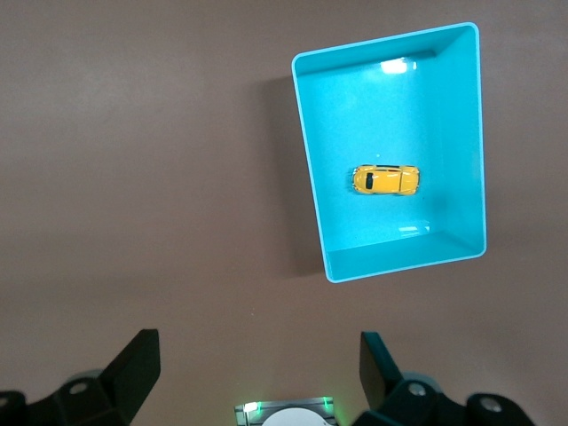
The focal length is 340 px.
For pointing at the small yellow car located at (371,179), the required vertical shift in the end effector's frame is up.
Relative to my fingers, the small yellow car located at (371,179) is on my right.
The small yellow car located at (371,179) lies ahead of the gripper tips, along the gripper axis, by 39.2 cm.
